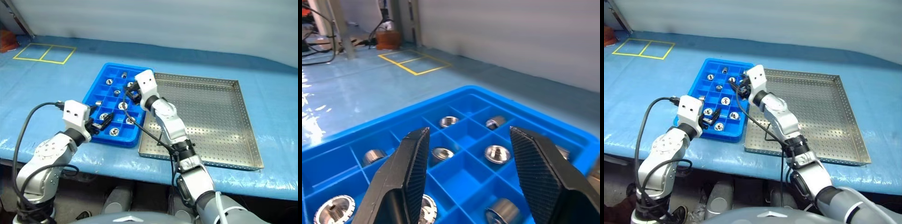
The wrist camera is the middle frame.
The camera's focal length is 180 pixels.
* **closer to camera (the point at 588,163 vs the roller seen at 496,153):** the point at 588,163
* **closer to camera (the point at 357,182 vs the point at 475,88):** the point at 357,182
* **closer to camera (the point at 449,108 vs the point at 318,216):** the point at 318,216
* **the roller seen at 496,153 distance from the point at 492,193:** 53 mm
